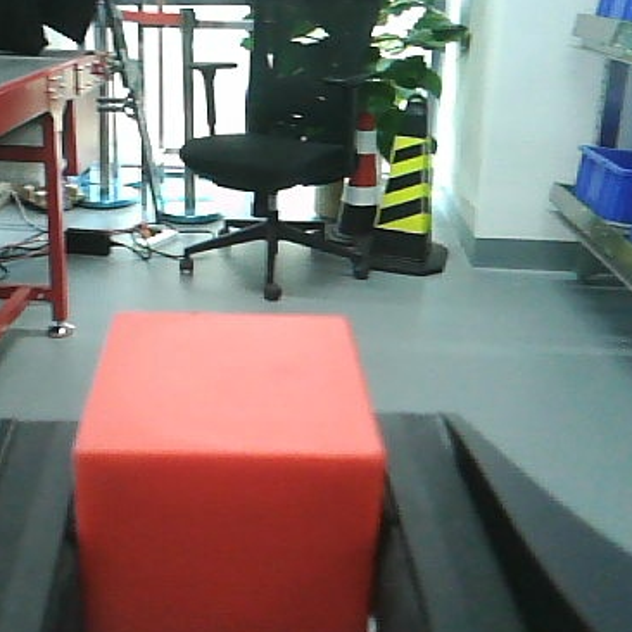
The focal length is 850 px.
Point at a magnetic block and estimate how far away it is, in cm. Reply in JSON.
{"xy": [230, 467], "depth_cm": 8.5}
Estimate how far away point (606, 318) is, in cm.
251.2
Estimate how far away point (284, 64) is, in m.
3.057
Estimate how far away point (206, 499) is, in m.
0.087
